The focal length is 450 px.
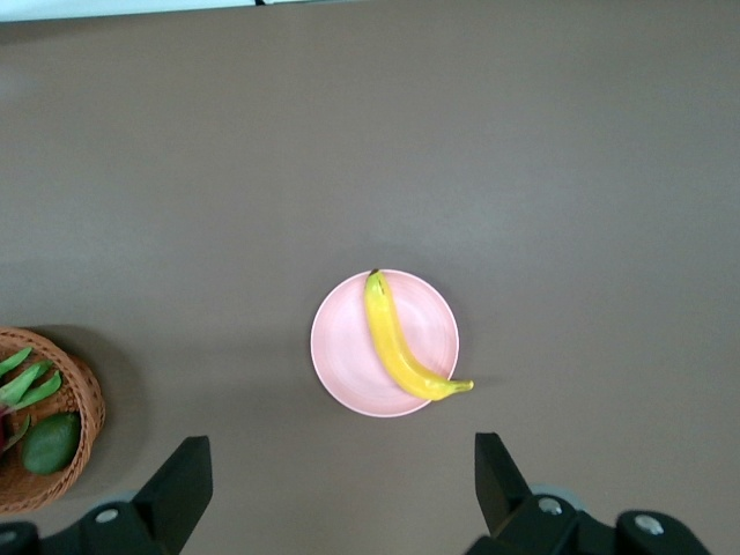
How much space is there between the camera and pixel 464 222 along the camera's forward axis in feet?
2.02

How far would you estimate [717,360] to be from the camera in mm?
603

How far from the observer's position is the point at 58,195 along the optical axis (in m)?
0.64

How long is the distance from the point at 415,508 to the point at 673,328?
432 mm

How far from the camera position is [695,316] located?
1.979ft

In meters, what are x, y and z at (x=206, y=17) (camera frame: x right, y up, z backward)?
(-0.235, 0.369, -0.625)

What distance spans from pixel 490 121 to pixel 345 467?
52.0 centimetres

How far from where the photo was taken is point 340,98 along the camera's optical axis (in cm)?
61.8

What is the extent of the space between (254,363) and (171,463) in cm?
51.5

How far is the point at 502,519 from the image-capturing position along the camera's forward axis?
116 mm

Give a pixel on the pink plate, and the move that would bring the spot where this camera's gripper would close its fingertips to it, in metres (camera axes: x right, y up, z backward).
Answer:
(347, 347), offset (-0.024, -0.033, -0.449)

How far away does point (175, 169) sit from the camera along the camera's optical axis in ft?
2.06

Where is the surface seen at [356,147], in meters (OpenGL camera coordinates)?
(-0.022, 0.182, -0.618)

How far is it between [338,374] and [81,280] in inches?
15.47

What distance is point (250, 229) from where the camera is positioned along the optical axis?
2.054ft
